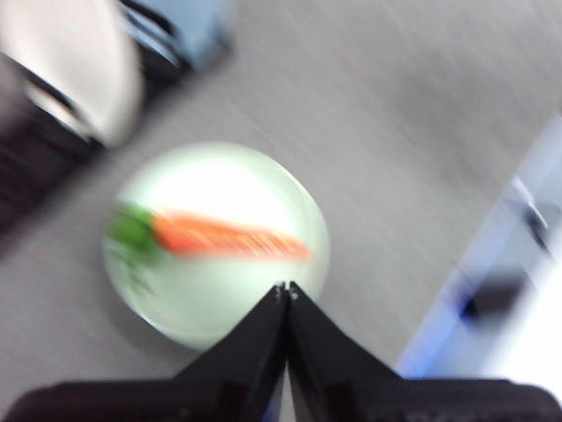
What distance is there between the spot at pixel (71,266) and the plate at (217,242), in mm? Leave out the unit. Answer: 157
